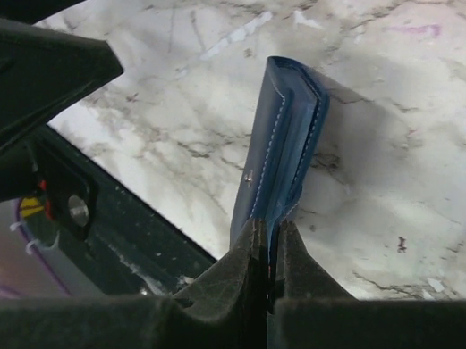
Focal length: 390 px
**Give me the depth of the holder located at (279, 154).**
6.1 inches

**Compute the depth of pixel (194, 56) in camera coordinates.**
10.1 inches

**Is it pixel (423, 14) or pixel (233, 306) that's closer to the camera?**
Pixel (233, 306)

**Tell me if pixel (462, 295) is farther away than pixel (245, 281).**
Yes

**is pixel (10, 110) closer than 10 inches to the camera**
Yes

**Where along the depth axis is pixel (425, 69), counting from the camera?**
6.6 inches

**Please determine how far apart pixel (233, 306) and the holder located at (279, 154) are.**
3.7 inches

